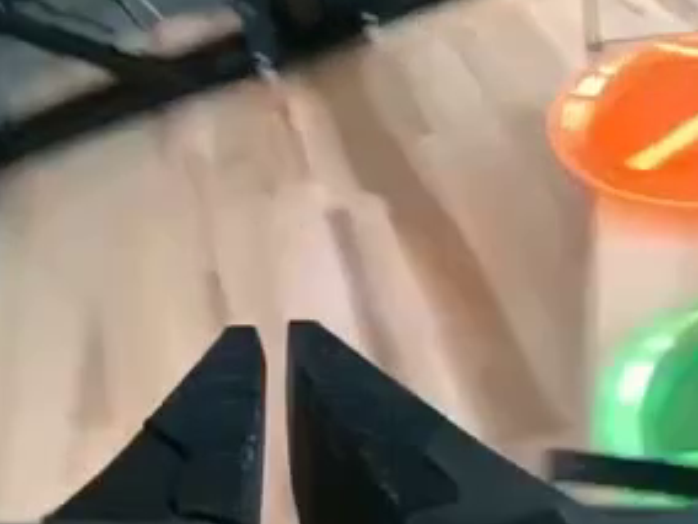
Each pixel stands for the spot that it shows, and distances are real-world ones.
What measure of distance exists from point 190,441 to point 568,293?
488 mm

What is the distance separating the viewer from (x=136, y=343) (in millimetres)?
588

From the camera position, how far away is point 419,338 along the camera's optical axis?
0.536 m

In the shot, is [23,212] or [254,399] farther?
[23,212]

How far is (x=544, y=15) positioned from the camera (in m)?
0.740

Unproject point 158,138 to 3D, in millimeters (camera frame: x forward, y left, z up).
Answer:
(764, 187, 121)

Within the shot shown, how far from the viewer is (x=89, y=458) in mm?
528

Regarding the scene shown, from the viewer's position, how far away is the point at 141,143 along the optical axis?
0.765 meters

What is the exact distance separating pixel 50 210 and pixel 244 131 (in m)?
0.201

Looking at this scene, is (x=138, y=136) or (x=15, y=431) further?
(x=138, y=136)

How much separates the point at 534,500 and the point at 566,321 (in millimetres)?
471

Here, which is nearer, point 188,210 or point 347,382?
point 347,382

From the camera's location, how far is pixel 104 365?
0.582m

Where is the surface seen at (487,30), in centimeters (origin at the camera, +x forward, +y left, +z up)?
(74.4, -12.2, 20.8)

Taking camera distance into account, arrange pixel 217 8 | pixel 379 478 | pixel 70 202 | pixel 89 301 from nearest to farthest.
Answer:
pixel 379 478
pixel 89 301
pixel 70 202
pixel 217 8

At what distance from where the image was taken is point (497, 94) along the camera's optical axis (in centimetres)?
68.1

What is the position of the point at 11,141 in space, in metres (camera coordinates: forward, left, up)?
(0.809, 0.362, 0.129)

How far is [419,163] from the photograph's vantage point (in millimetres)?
647

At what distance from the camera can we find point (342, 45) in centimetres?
79.1

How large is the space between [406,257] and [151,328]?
197mm

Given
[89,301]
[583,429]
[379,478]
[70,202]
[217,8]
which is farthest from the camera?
[217,8]

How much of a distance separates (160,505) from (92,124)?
79.8 centimetres

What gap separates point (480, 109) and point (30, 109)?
486mm
